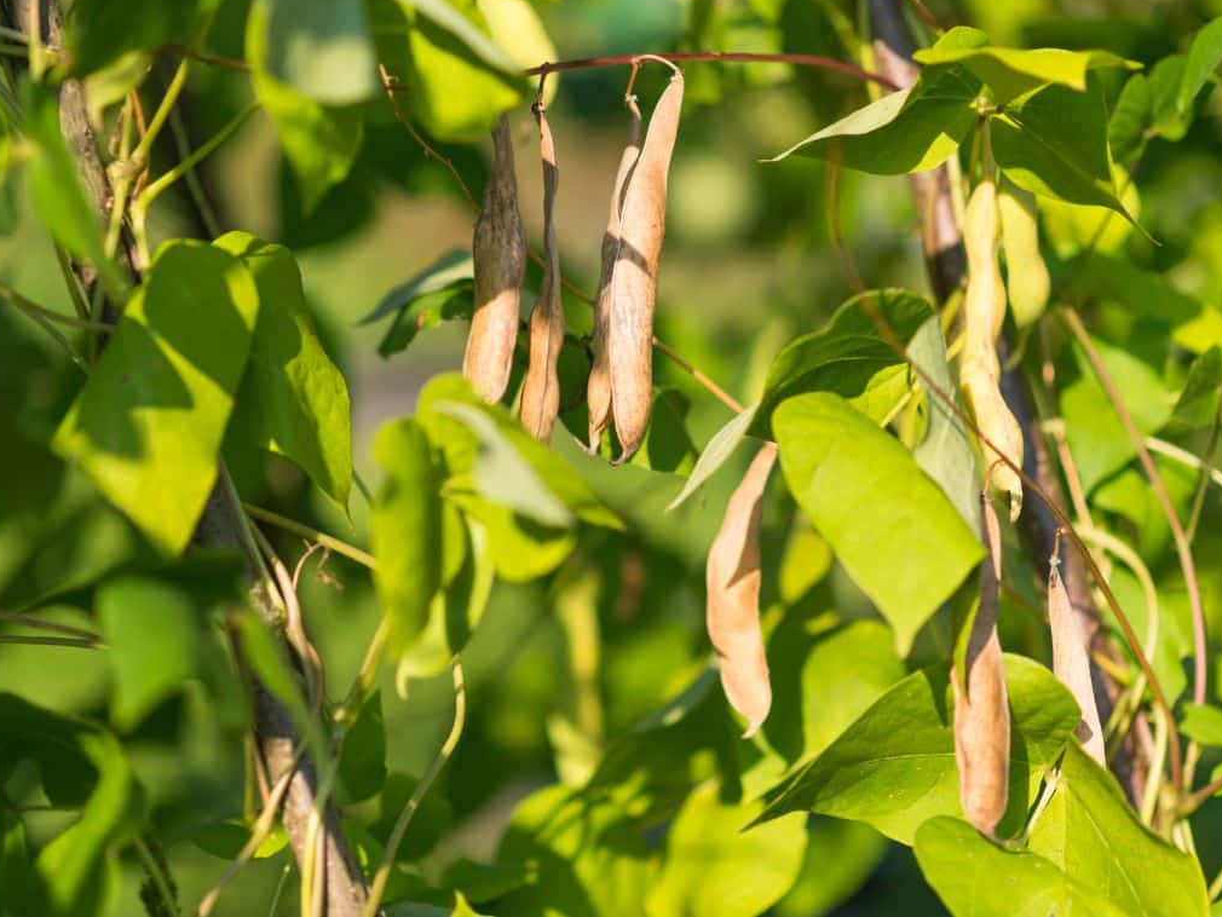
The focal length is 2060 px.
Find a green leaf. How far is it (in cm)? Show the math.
Pixel: (922, 754)
Endpoints: (759, 820), (1076, 707)
Apparent span = sqrt((1076 - 759)^2 + (820 - 707)^2) = 337 px
Physical span: about 10.0 cm
Depth = focal length * physical span / apparent span = 2060 * 10.0 / 337 = 61.1 cm
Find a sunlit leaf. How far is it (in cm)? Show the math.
Pixel: (165, 390)
Endpoints: (131, 517), (208, 244)
Apparent span = sqrt((208 - 131)^2 + (517 - 244)^2) = 284 px
Physical span: about 7.4 cm
Depth = focal length * physical span / apparent span = 2060 * 7.4 / 284 = 53.7 cm
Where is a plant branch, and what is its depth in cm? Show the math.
Pixel: (1163, 502)
Endpoints: (1067, 306), (1176, 780)
Apparent span = sqrt((1176 - 1067)^2 + (780 - 306)^2) = 486 px
Physical span: about 17.0 cm
Depth = focal length * physical span / apparent span = 2060 * 17.0 / 486 = 72.1 cm
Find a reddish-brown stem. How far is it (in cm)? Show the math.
Pixel: (1006, 462)
Endpoints: (831, 161), (1180, 788)
Apparent span = sqrt((1180 - 831)^2 + (788 - 161)^2) = 718 px
Physical span: about 21.7 cm
Depth = focal length * physical span / apparent span = 2060 * 21.7 / 718 = 62.3 cm
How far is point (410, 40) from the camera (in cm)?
54.3
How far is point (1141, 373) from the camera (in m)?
0.79
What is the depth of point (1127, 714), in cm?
71.2
